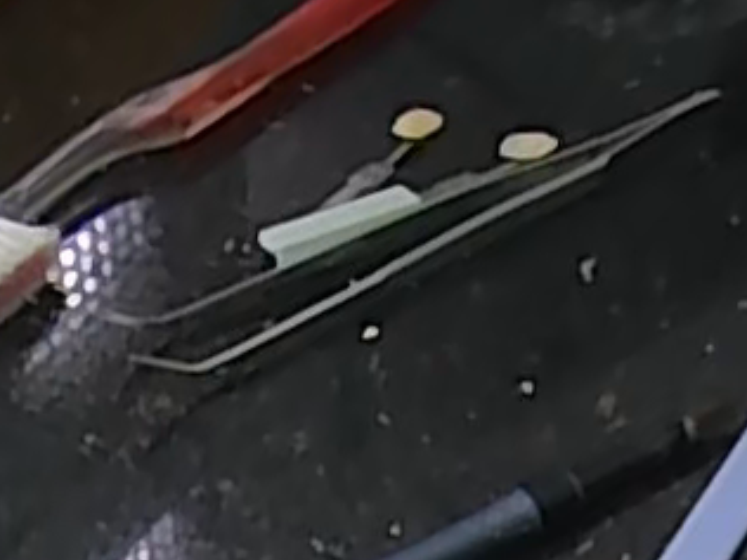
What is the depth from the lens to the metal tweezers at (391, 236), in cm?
30.0
